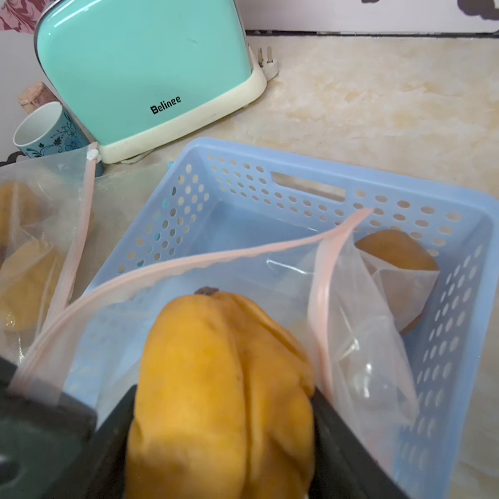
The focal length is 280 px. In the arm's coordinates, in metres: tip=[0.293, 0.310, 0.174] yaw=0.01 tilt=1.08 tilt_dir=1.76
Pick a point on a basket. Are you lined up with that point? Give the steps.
Basket: pixel (494, 242)
Where the gripper would land, going straight down: (224, 399)
Gap right in the image ≈ 0.138 m
Gap up in the image ≈ 0.080 m
Image right, in the arm's axes = (cos(yaw), sin(yaw)) = (cos(0.01), sin(0.01)) = (1.000, 0.010)
Image up, in the arm's axes = (-sin(yaw), cos(yaw)) = (-0.010, 1.000)
Move = gap right · image right + gap up · image up = 0.138 · (1.000, 0.010) + 0.080 · (-0.010, 1.000) = (0.137, 0.081) m
Target = tip + move = (0.293, 0.310) + (0.137, 0.081) = (0.430, 0.391) m
Length of the move = √(0.137² + 0.081²) = 0.159 m
Lined up (within 0.02 m)? 0.159 ≥ 0.02, so no
